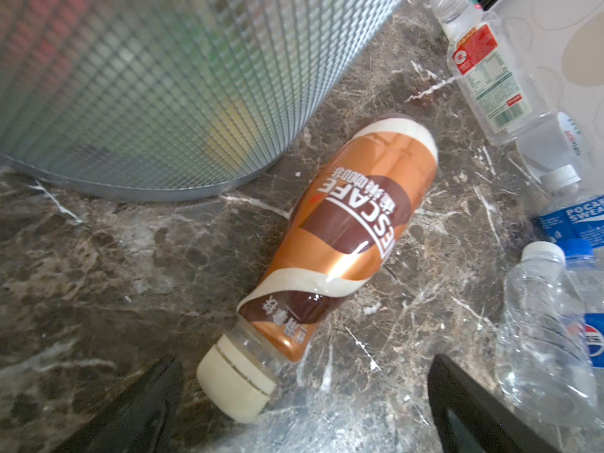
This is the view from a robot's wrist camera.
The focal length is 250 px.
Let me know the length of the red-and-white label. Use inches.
Approximately 4.4 inches
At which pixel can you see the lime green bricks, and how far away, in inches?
Not visible
